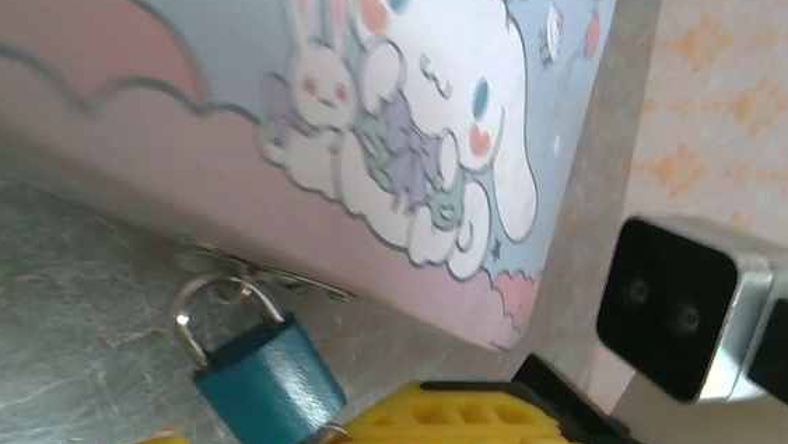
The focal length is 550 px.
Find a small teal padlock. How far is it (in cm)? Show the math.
Location: (266, 381)
Opposite edges: (201, 391), (300, 325)
Apparent size = √((300 - 201)² + (391 - 325)²) = 119 px
Physical size ≈ 2.4 cm
Depth = focal length × physical size / apparent size = 550 × 2.4 / 119 = 11.1 cm
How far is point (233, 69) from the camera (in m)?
0.060
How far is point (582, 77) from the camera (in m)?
0.155
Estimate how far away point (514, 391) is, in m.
0.164
